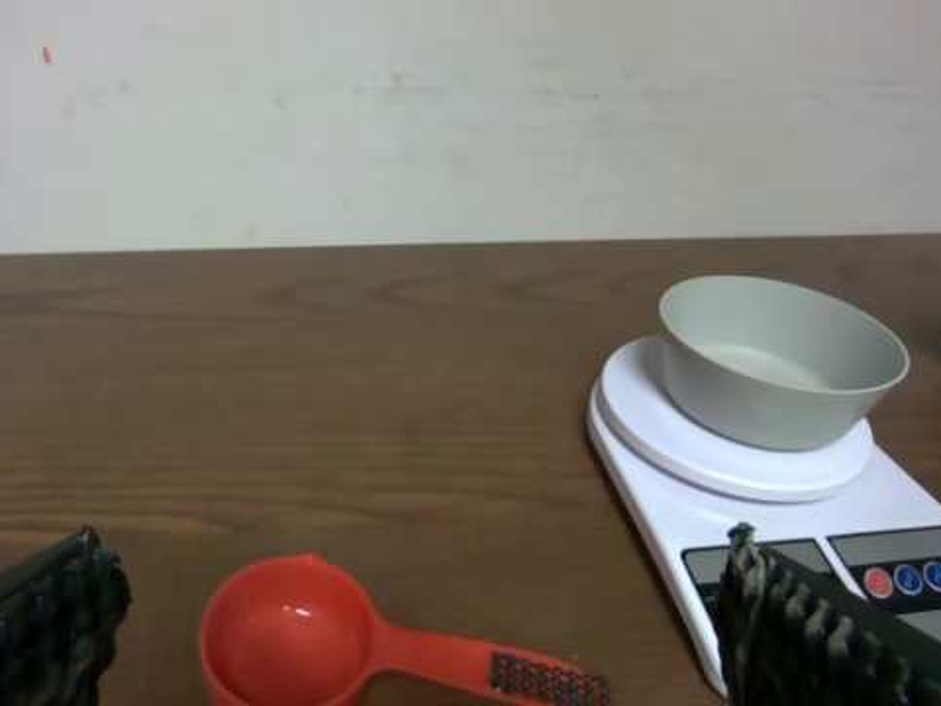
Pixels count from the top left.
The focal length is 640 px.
Q: Please state the horizontal and vertical adjustment that aligns the gripper's axis with the orange-red plastic scoop. I need it in cm.
A: left: 5, down: 14
Q: You're trying to reach the bowl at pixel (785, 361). Move left or right?
A: right
Q: What is the lateral distance, with direction, from the gripper tips to the scale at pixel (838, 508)? I need it in cm.
A: right: 20
Q: how far is the bowl in front of gripper along the direction its pointing
I need it in cm. Number only.
A: 27
